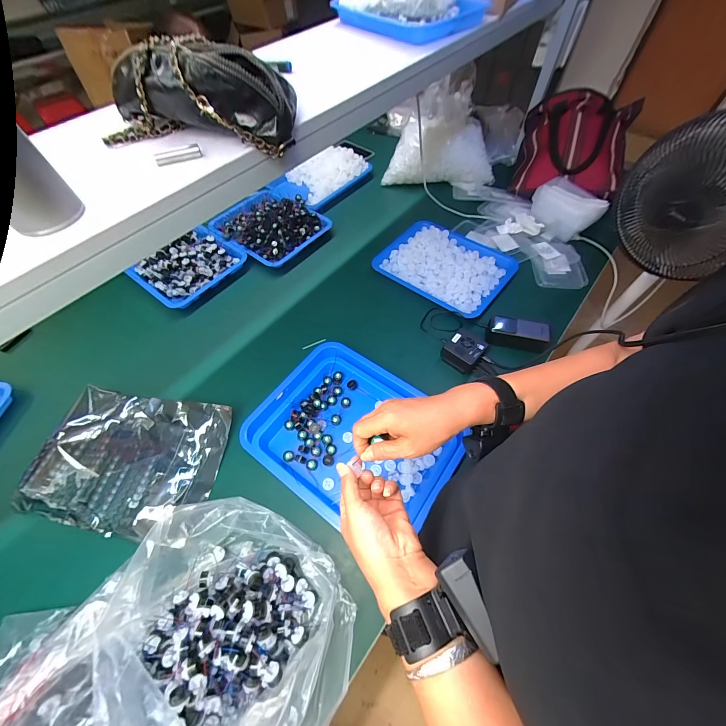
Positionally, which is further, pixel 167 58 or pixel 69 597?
pixel 69 597

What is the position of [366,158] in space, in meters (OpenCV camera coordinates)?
(0.011, -0.678, 1.039)

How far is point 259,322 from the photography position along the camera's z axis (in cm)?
92.5

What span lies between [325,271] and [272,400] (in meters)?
0.473

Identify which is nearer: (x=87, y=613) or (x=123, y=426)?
(x=87, y=613)

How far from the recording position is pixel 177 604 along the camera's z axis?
1.500 ft

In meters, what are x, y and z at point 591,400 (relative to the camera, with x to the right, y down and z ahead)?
(0.188, 0.031, 0.258)

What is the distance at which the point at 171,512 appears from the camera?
1.822 ft

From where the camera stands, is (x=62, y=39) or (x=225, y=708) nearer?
(x=225, y=708)

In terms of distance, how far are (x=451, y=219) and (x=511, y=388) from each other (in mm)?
769

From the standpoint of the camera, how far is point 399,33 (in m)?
0.542

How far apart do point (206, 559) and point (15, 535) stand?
1.463 ft

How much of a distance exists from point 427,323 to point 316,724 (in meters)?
0.704

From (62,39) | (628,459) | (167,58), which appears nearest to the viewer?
(628,459)

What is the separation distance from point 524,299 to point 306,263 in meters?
0.614

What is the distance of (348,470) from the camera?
1.169 ft

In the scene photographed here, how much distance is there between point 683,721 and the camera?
0.114 m

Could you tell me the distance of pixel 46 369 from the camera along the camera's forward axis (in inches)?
28.95

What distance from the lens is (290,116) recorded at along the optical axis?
15.87 inches

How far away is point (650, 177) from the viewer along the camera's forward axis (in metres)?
0.661

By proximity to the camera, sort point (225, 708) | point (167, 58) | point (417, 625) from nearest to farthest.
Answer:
point (417, 625) → point (167, 58) → point (225, 708)

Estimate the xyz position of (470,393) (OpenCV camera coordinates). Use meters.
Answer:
(0.122, 0.035, 0.357)

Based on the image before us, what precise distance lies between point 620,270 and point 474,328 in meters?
0.510
